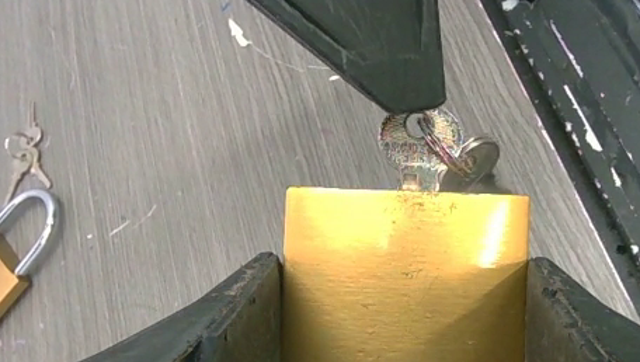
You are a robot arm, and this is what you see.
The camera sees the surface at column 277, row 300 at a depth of 13.7 cm.
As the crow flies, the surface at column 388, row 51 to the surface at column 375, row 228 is 4.0 cm.
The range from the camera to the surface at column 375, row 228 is 13.6 cm.
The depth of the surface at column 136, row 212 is 40.9 cm.
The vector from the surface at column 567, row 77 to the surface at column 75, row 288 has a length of 32.7 cm.
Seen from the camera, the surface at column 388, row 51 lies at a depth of 11.7 cm.
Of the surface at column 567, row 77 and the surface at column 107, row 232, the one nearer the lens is the surface at column 567, row 77.
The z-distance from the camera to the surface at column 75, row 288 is 41.1 cm.
